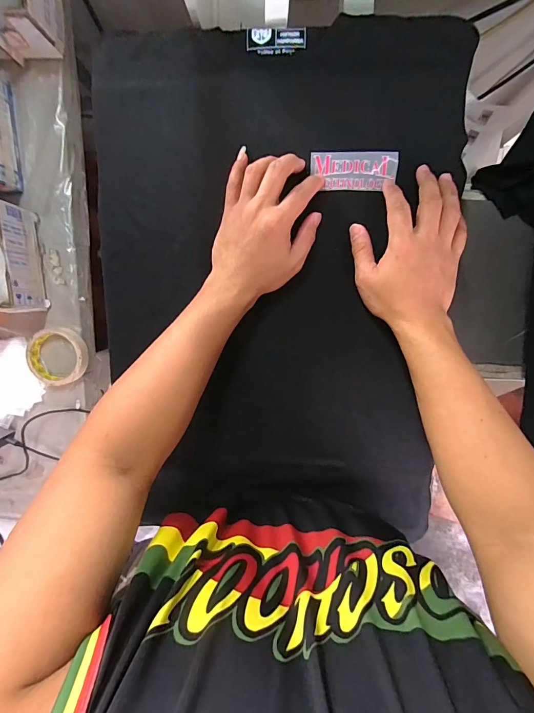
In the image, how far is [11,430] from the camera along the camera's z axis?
58.0 centimetres

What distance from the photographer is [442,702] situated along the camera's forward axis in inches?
6.66

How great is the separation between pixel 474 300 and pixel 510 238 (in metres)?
0.086

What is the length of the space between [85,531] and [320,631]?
6.87 inches

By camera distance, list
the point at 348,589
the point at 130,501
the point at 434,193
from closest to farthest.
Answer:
the point at 348,589, the point at 130,501, the point at 434,193

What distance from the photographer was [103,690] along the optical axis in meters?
0.162

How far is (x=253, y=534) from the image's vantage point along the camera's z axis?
322 millimetres

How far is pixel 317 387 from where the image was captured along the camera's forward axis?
0.412 metres

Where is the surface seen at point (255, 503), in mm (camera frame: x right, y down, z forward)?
(-13, 170, 386)

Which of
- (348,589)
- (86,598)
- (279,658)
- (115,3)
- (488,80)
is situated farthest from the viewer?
(488,80)

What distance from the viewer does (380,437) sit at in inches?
16.17

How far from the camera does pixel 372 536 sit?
1.073 ft

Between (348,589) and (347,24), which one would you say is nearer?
(348,589)

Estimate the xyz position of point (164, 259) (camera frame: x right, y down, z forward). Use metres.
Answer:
(-0.121, -0.114, 0.395)

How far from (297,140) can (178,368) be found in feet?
0.920

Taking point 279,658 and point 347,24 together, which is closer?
point 279,658

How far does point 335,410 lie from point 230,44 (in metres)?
0.431

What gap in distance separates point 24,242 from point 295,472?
20.31 inches

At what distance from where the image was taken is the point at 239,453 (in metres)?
0.416

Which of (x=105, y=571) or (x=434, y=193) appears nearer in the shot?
(x=105, y=571)

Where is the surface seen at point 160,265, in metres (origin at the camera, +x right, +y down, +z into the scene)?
(-0.127, -0.108, 0.396)

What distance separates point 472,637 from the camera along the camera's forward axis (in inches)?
8.08

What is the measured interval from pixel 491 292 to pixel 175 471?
1.613 feet
